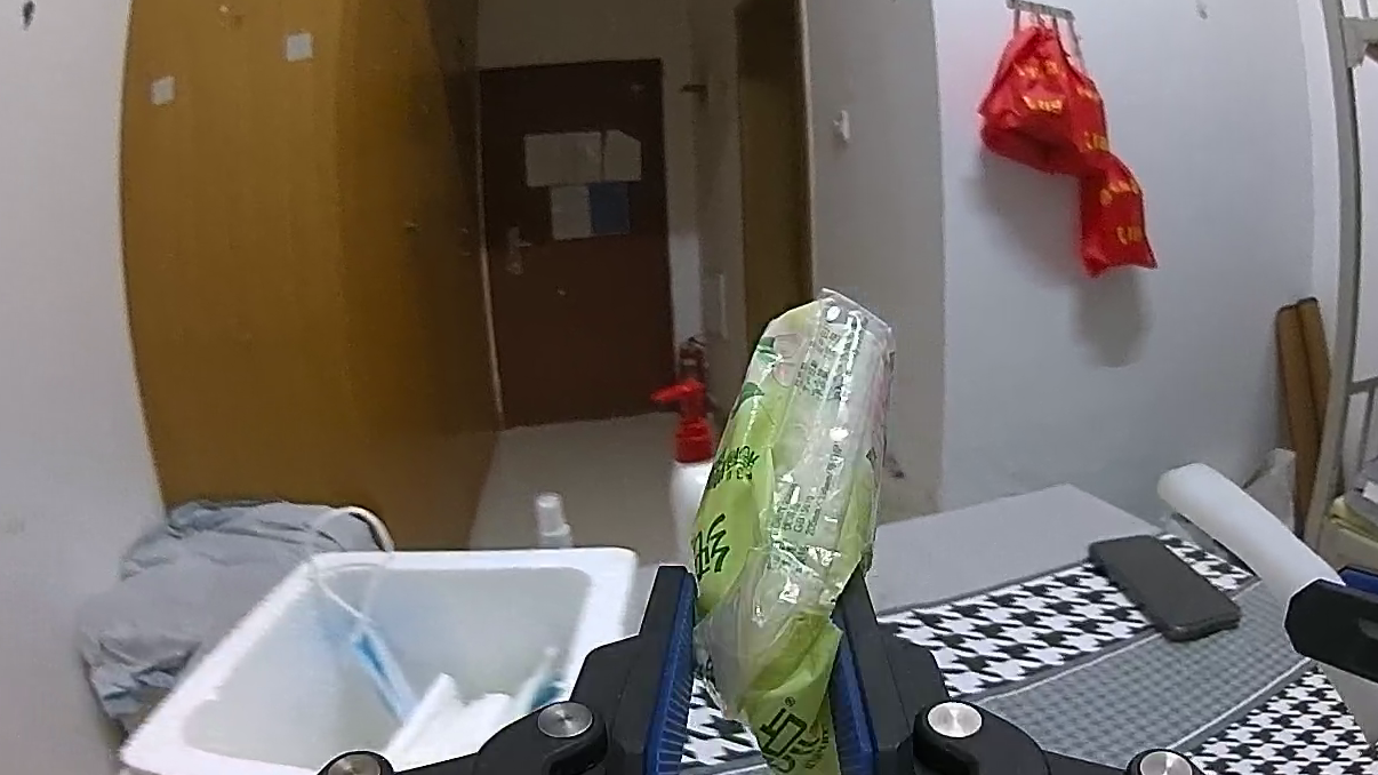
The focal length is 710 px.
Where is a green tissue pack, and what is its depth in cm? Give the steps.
Position in the image: (794, 524)
Edges: (695, 531), (871, 556)
Span in the image = sqrt((871 - 695)**2 + (556 - 531)**2) = 178 px
Real span ~ 3.0 cm
Depth = focal length * real span / span in the image = 710 * 3.0 / 178 = 12.0 cm
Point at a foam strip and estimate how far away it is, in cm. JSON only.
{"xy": [1238, 524], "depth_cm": 16.1}
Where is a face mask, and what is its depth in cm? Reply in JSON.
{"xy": [369, 638], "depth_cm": 27.7}
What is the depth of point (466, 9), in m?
2.920
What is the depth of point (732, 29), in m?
2.826
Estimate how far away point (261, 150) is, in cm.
113.6
